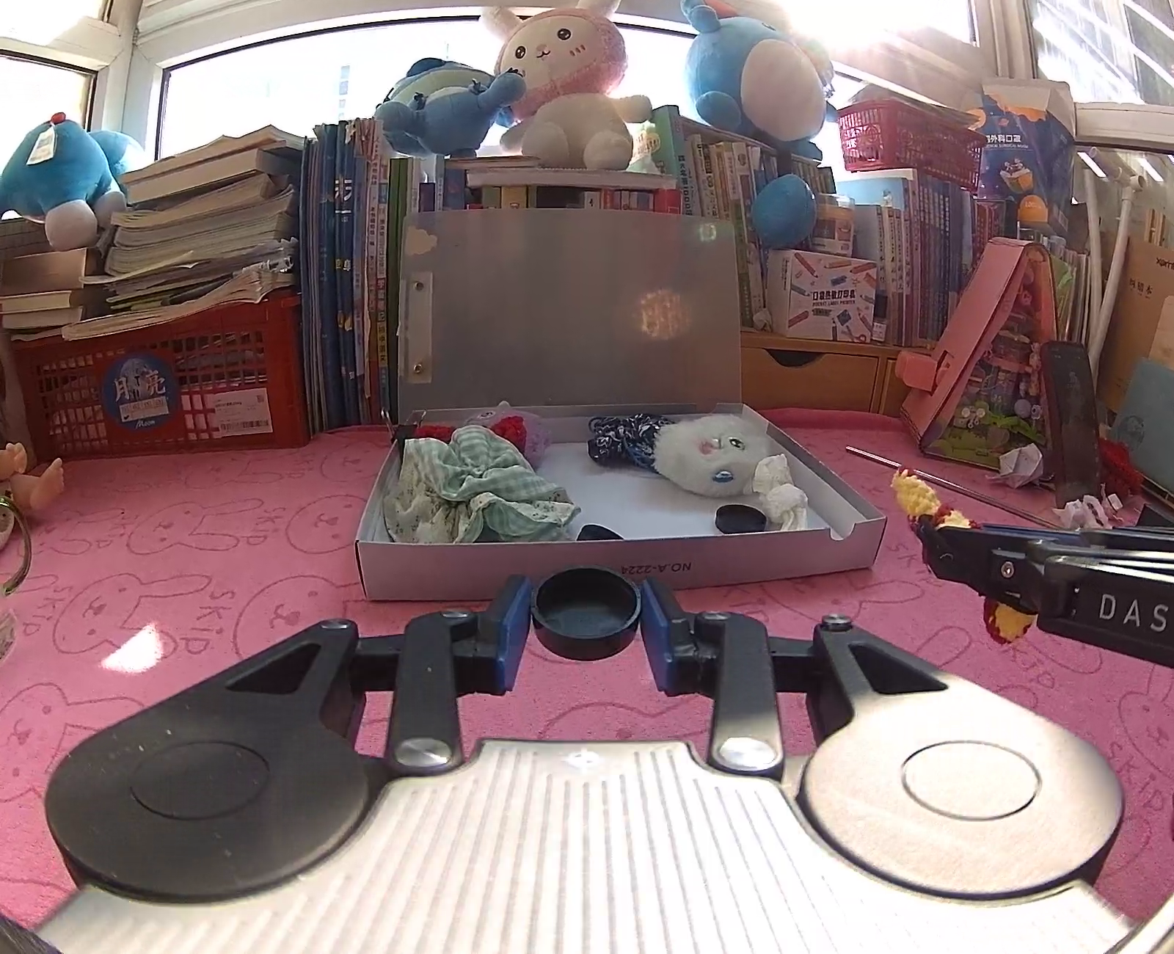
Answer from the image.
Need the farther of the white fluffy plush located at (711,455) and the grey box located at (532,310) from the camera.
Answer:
grey box
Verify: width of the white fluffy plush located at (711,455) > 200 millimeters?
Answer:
No.
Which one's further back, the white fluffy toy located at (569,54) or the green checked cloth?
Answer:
white fluffy toy
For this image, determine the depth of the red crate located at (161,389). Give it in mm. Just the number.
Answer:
409
